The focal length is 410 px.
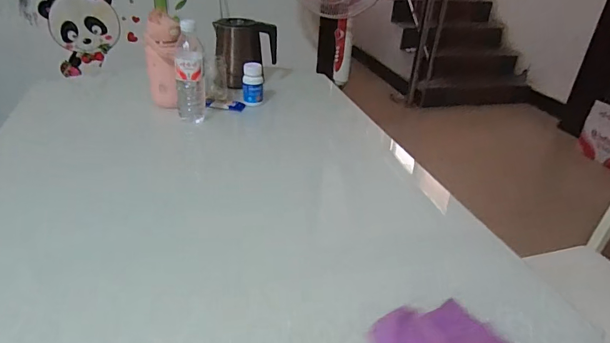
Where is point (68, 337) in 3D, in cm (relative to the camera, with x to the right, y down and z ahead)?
(-26.0, 18.3, 45.5)

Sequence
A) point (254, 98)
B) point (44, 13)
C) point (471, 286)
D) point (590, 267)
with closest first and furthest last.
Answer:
point (471, 286), point (254, 98), point (590, 267), point (44, 13)

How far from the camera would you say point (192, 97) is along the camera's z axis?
3.050 ft

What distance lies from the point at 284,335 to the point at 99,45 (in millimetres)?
1704

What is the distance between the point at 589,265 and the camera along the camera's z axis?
1.191 meters

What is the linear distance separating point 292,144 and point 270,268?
1039 millimetres

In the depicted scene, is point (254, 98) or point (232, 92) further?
point (232, 92)

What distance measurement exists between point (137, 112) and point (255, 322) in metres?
1.816

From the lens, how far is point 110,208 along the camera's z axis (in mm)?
813

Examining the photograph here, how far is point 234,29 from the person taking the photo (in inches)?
45.28

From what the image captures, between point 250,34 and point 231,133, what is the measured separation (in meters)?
0.285

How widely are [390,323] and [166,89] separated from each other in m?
0.784

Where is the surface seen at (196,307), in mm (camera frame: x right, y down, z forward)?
(-132, 165, 503)

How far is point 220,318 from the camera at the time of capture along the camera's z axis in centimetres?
48.8

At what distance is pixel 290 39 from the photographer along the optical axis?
1806mm

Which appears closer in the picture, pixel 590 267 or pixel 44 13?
pixel 590 267

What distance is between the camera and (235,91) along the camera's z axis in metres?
1.229

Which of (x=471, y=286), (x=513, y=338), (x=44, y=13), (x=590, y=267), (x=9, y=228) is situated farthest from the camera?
(x=44, y=13)

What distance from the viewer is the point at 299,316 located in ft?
1.640

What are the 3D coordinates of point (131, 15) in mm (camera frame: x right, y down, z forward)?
(-725, -649, 1731)

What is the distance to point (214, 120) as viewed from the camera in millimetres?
1137

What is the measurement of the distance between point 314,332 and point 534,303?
28.6 centimetres
